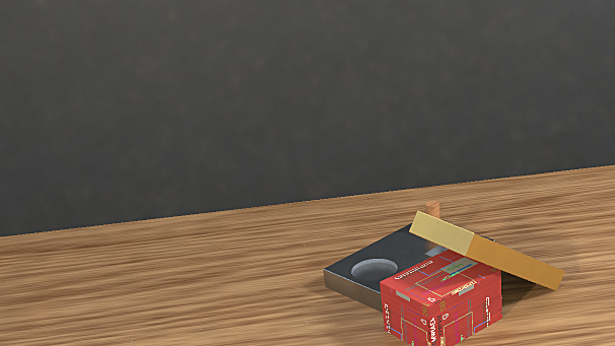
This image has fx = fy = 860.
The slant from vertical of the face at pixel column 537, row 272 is 0 deg.
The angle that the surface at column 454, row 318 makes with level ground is 90 deg.
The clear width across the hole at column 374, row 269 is 0.05 metres.
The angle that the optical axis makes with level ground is 21 deg.
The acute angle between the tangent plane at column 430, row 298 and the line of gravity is 89 deg.
